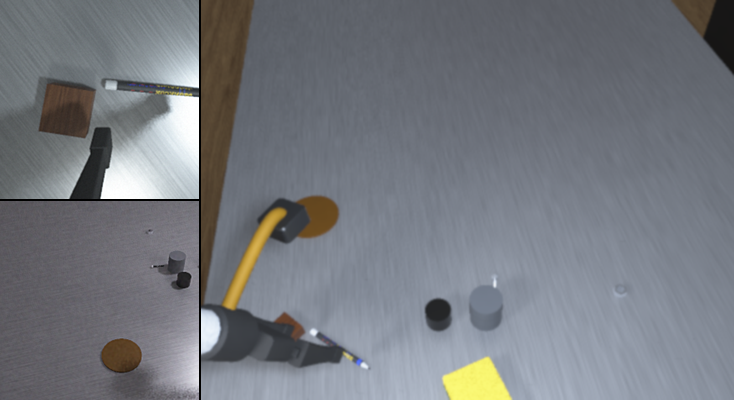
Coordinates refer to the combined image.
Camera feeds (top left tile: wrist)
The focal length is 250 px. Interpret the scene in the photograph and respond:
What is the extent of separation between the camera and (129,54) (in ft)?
0.686

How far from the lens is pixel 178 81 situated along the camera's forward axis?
208 millimetres

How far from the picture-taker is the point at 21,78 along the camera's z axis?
0.725 feet

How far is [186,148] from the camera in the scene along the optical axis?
0.705 feet

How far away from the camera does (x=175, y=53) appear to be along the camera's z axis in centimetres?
20.5
